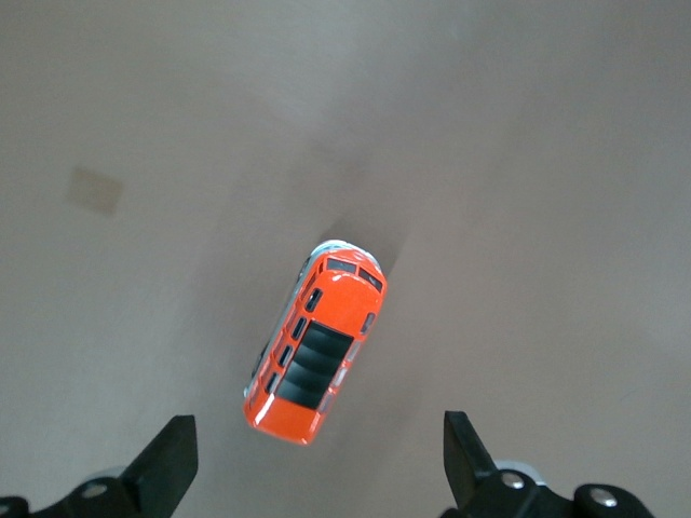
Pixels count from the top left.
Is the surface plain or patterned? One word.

Plain

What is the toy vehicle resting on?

The toy vehicle is on a smooth grey surface.

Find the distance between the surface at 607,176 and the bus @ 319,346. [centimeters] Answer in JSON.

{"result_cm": 23.7}

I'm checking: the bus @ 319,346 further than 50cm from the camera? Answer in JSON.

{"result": false}

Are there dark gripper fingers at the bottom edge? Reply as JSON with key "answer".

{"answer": "yes"}

